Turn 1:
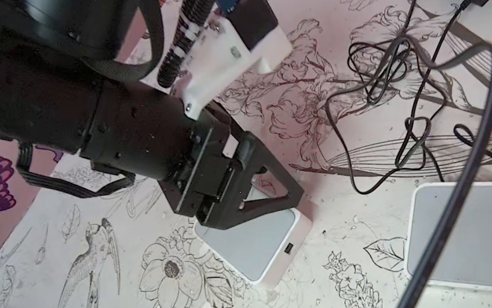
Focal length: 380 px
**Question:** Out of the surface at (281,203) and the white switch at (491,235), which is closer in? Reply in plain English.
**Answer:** Checking the surface at (281,203) against the white switch at (491,235), the one with less depth is the white switch at (491,235).

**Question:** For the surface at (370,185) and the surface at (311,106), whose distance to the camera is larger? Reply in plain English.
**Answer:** Of the surface at (370,185) and the surface at (311,106), the one farther from the camera is the surface at (311,106).

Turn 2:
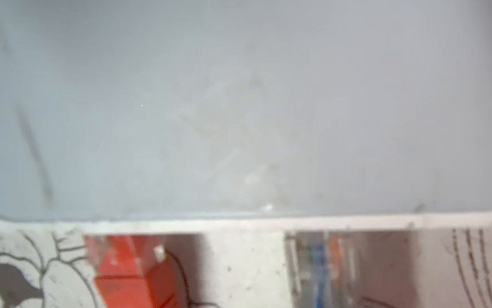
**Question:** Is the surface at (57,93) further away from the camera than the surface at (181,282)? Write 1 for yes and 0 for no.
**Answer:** 0

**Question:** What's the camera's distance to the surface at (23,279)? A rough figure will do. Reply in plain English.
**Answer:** Seen from the camera, the surface at (23,279) lies at a depth of 0.12 meters.

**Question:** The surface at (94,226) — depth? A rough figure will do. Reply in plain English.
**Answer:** The camera depth at the surface at (94,226) is 0.07 meters.

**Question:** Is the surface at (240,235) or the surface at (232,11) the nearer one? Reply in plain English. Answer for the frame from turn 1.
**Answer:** Looking at the surface at (240,235) and the surface at (232,11), what sits nearer the lens is the surface at (232,11).

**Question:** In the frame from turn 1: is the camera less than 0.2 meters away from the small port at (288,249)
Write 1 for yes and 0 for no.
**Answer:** 0

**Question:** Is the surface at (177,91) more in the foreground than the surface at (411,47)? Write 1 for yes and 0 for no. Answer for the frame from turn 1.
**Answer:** 1

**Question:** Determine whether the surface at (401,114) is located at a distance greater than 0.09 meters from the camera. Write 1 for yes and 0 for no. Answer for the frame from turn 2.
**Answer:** 0

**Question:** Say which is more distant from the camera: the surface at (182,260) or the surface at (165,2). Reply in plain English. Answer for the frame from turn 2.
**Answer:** Between the surface at (182,260) and the surface at (165,2), the greater distance from the camera belongs to the surface at (182,260).

